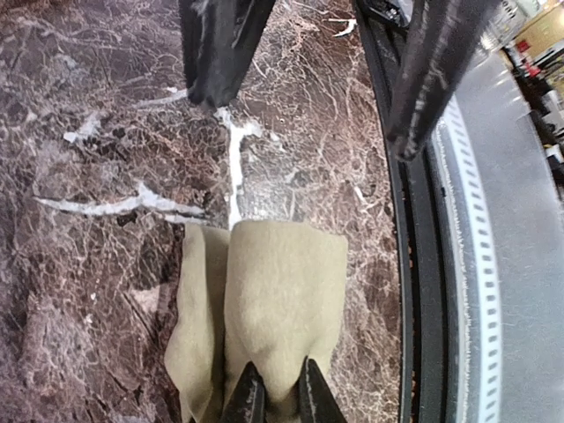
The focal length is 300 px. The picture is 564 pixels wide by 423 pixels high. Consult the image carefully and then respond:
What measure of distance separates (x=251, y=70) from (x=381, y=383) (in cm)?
18.6

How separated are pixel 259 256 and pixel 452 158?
209 millimetres

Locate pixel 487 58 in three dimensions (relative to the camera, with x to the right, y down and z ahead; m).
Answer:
(0.432, -0.312, 0.451)

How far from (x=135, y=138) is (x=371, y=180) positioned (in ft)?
0.43

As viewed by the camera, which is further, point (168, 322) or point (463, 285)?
point (463, 285)

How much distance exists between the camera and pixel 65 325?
0.09 m

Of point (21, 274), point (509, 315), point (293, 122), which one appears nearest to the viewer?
point (21, 274)

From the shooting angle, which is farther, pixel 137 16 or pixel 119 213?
pixel 137 16

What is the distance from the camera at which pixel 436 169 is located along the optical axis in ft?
0.68

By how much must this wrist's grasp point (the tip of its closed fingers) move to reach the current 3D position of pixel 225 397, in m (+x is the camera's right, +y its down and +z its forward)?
(-0.021, 0.014, 0.004)

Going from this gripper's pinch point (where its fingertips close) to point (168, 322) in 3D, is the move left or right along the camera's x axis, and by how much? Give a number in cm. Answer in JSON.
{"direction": "left", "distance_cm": 4.2}

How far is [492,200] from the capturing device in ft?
0.77

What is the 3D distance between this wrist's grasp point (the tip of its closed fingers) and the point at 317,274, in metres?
0.04

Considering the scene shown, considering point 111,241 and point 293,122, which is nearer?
point 111,241

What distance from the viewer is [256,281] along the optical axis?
0.287 feet

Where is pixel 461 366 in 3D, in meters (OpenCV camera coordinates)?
(0.124, 0.102, 0.157)

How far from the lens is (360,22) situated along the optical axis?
0.800 ft

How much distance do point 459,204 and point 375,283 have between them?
4.42 inches

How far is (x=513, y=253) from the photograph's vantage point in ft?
0.75

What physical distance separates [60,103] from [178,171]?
0.07m

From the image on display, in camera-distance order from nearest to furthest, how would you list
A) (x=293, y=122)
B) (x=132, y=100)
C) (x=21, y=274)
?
1. (x=21, y=274)
2. (x=132, y=100)
3. (x=293, y=122)

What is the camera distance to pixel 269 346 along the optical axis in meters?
0.08

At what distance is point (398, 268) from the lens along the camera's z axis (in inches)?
6.33

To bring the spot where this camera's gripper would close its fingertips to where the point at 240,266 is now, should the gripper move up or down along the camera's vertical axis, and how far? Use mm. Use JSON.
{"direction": "up", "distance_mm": 38}

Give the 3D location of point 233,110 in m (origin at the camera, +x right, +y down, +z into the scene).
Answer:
(-0.021, -0.052, 0.147)

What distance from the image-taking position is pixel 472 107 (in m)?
0.29

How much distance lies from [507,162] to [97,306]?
0.41 meters
